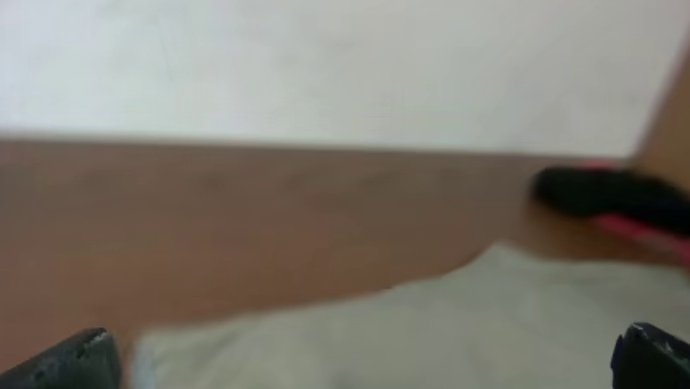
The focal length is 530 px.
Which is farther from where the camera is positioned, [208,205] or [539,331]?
[208,205]

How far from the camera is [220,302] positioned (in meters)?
0.40

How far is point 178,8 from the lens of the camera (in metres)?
0.54

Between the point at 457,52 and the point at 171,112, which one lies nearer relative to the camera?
the point at 171,112

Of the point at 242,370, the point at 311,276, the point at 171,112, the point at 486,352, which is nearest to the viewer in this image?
the point at 242,370

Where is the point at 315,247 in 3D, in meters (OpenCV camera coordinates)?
(-0.027, 0.049, 0.493)

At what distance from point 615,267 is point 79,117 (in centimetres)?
61.9

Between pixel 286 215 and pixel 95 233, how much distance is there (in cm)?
17.3

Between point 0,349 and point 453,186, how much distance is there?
1.721 feet

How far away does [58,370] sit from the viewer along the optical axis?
8.1 centimetres

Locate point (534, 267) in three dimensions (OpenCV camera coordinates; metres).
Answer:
(0.204, 0.078, 0.558)

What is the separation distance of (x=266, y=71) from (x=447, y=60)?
0.26 meters

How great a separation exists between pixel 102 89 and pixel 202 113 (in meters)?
0.11

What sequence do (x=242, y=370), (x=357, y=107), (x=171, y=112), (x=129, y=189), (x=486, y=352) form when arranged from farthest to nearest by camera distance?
(x=357, y=107) > (x=171, y=112) > (x=129, y=189) > (x=486, y=352) > (x=242, y=370)

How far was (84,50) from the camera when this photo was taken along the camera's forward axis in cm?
52.0

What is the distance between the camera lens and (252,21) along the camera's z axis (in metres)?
0.57

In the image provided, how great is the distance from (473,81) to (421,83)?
0.302ft

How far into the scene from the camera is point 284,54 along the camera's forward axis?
60.9 centimetres

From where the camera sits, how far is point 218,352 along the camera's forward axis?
356 millimetres

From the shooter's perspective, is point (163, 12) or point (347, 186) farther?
point (347, 186)

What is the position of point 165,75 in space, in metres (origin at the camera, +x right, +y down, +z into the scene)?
(-0.193, -0.129, 0.565)

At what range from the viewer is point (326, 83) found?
65.2 cm

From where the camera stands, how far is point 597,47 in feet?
2.71
